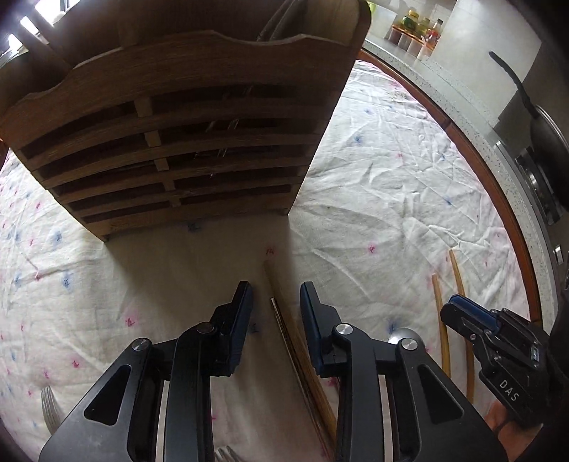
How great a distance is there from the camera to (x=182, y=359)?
0.060 m

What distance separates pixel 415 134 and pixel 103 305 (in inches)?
15.68

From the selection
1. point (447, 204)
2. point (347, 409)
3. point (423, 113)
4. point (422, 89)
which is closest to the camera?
point (347, 409)

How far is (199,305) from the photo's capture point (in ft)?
0.387

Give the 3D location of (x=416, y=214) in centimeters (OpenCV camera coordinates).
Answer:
(13.6, -1.8, 17.7)

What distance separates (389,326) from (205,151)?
155 millimetres

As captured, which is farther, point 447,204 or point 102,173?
point 447,204

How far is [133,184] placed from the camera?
88mm

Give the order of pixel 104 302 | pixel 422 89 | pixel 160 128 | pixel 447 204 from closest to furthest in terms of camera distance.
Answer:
1. pixel 160 128
2. pixel 104 302
3. pixel 447 204
4. pixel 422 89

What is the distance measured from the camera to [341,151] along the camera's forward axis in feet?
0.638

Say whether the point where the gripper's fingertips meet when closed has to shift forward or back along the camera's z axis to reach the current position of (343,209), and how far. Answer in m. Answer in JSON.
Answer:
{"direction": "forward", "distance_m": 0.034}

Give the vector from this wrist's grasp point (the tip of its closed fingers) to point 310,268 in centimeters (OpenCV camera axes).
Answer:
(2.4, -1.2, 0.9)

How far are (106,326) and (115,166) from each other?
0.098 m

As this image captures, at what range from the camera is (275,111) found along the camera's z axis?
7.5 cm

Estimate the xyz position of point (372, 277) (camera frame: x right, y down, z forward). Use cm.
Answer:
(7.0, 3.1, 14.3)

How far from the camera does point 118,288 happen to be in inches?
4.39

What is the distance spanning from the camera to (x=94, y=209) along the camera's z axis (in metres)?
0.092

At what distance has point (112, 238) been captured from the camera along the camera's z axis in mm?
124

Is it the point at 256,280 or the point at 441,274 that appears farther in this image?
the point at 441,274

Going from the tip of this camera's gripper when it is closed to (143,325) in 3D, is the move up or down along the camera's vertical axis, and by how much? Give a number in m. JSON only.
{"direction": "down", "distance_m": 0.020}

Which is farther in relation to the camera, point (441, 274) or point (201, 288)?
point (441, 274)

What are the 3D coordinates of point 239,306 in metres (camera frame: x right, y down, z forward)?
(-0.016, 0.033, 0.094)

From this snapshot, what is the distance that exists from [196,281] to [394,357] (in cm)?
11.1

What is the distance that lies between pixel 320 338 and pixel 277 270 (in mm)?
64

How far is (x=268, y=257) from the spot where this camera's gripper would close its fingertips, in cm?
2.1

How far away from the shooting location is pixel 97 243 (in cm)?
12.0

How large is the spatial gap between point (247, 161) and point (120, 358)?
3.92 inches
